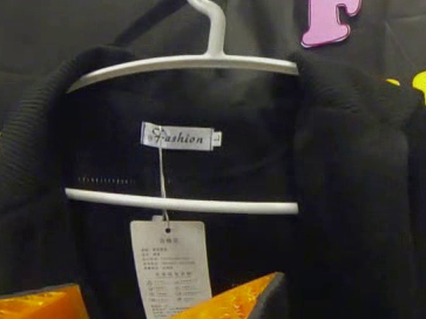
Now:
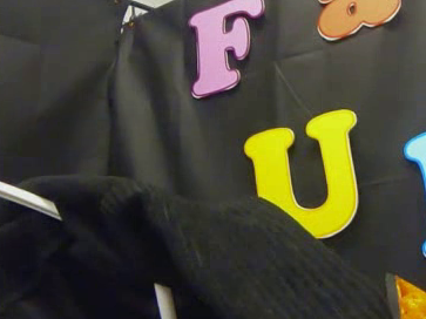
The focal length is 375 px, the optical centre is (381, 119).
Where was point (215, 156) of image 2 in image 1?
hidden
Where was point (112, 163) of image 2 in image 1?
hidden
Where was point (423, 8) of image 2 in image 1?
out of view
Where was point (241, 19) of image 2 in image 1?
out of view
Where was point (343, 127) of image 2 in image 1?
out of view
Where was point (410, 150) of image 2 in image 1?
out of view
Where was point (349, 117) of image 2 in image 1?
out of view
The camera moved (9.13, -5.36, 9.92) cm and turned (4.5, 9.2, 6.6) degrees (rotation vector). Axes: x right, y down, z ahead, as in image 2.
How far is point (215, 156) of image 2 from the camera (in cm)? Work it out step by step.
Same point in image 1: hidden, so can't triangulate
Depth by eye: about 87.5 cm
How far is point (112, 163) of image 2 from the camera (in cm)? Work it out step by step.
Same point in image 1: hidden, so can't triangulate
Depth by eye: about 87.6 cm
